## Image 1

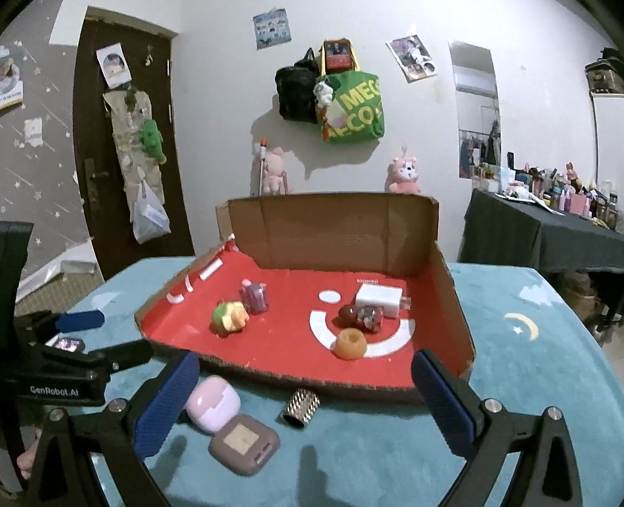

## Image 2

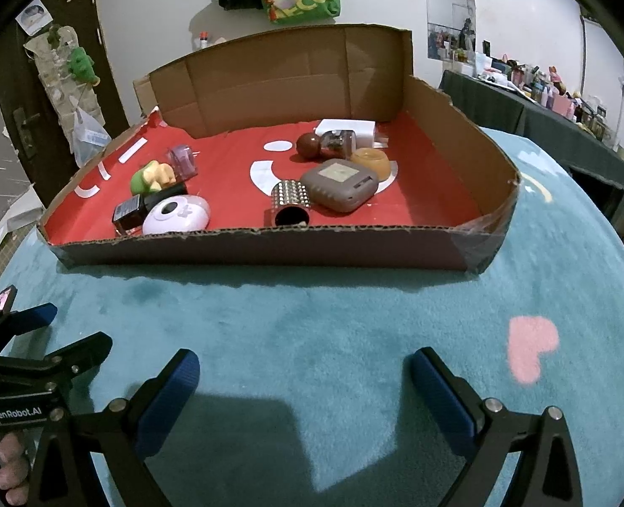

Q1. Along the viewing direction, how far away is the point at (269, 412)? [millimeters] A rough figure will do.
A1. 95 mm

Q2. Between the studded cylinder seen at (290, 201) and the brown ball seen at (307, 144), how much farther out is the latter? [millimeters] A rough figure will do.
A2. 71 mm

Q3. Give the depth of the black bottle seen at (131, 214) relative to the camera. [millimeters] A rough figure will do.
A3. 182 mm

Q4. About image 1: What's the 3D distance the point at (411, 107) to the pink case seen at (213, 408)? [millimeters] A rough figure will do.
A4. 1509 mm

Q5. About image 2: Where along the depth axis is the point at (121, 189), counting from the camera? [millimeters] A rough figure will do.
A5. 234 mm

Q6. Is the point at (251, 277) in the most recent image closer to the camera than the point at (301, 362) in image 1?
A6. yes

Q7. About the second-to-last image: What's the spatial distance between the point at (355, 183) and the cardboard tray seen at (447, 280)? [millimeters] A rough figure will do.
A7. 1227 mm

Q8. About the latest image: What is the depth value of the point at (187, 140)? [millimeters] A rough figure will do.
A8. 333 mm

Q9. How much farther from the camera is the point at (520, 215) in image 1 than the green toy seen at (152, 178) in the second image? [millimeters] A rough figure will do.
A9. 583 mm

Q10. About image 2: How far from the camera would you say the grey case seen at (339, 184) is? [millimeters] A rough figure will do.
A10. 169 mm

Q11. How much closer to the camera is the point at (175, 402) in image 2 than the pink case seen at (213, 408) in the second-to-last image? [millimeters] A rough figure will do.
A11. 100 mm

